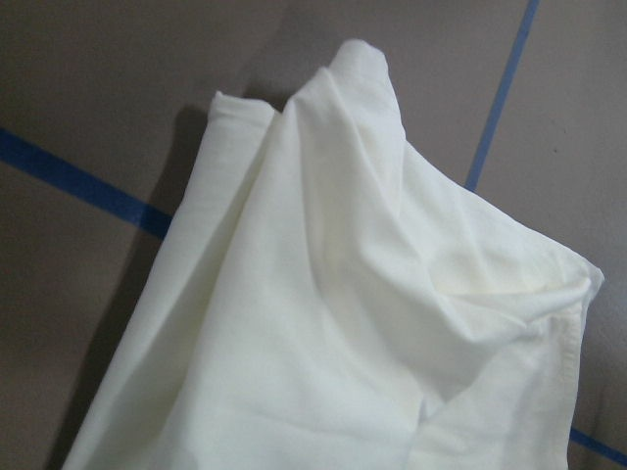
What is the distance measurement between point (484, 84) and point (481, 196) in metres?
0.075

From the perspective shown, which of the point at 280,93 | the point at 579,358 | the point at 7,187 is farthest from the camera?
the point at 579,358

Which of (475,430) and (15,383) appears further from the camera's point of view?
(475,430)

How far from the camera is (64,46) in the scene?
0.540 ft

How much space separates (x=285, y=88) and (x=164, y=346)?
127mm

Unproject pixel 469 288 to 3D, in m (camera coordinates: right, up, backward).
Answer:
(0.097, -0.032, -0.284)

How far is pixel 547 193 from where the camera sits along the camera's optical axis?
35.4 cm

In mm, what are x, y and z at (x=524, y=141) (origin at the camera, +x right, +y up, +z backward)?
(155, 71, -336)

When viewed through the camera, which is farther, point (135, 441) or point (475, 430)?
point (475, 430)

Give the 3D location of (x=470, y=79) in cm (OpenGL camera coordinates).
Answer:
(10.2, 10.3, -29.7)

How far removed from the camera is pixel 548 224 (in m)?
0.355

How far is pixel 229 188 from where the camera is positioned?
0.195 metres

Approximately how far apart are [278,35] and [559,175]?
0.872ft

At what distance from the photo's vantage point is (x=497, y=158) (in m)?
0.315

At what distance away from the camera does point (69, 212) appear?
0.547 feet

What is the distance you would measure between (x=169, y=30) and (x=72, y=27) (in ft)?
0.119

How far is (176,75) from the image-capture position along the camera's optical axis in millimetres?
188

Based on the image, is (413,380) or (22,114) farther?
(413,380)

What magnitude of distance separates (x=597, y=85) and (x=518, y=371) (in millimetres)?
261

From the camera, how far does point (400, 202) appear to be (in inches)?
9.78

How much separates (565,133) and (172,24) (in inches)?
12.57

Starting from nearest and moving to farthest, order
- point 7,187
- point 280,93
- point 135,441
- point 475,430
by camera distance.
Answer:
point 7,187
point 135,441
point 280,93
point 475,430

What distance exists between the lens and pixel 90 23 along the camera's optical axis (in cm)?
16.9
